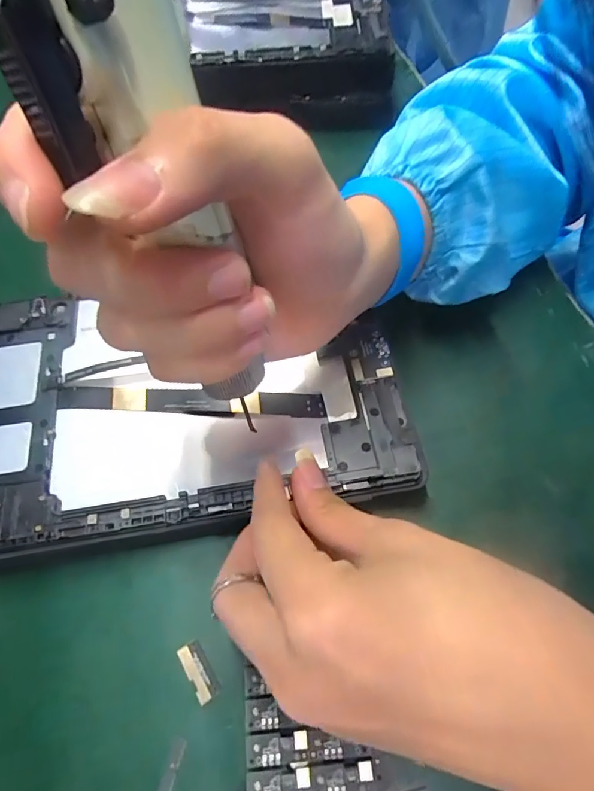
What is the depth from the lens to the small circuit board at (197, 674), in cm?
21.2
